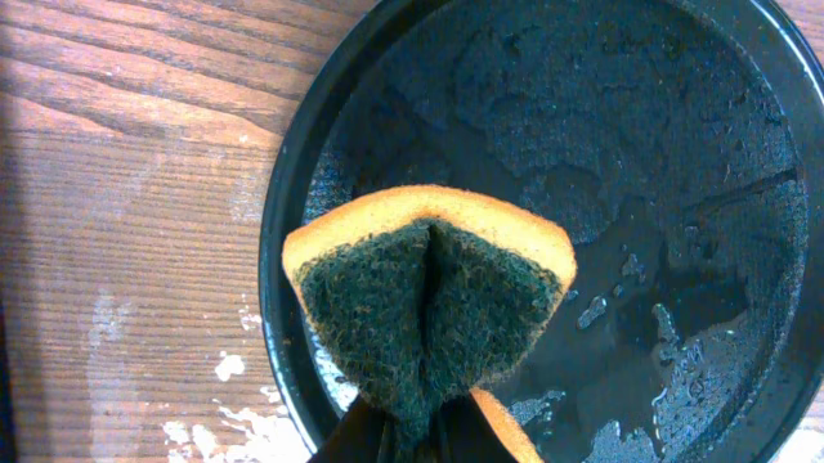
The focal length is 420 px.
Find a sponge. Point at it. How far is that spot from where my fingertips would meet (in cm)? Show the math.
Where the fingertips would meet: at (411, 379), depth ≈ 9.5 cm
Sponge: at (430, 270), depth ≈ 7.0 cm
Ahead = object depth - fingertip depth = 7.0 - 9.5 = -2.5 cm
Right of the fingertips ≈ 0.3 cm
Down from the fingertips ≈ -2.7 cm
Distance = √(ahead² + right² + down²) = √((-2.5)² + 0.3² + (-2.7)²) = 3.7 cm
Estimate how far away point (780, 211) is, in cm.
27.5
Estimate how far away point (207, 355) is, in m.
0.21
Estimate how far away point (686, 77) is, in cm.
25.0
